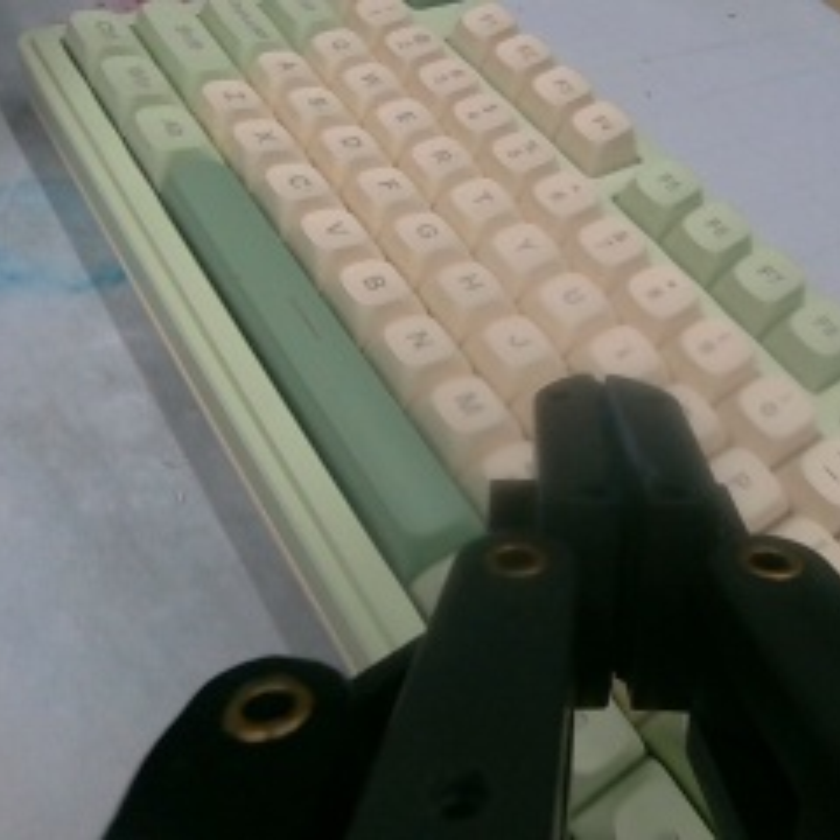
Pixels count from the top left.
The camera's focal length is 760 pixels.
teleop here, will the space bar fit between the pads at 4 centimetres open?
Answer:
yes
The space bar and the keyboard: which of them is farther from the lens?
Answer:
the keyboard
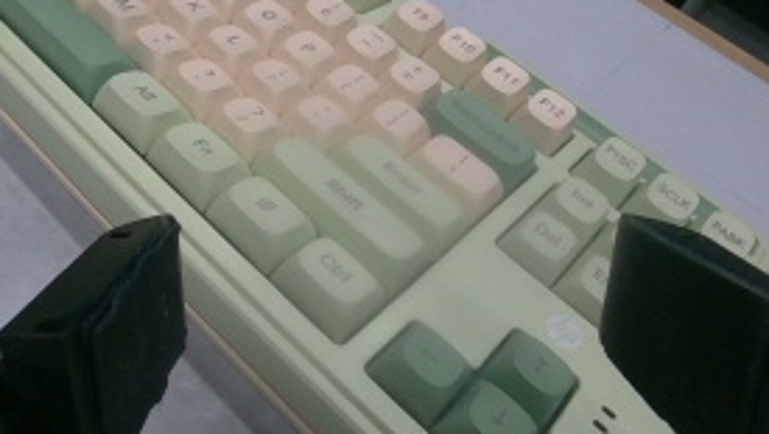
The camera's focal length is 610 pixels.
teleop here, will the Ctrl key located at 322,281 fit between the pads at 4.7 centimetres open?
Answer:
yes
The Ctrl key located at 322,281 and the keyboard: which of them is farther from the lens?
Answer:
the keyboard
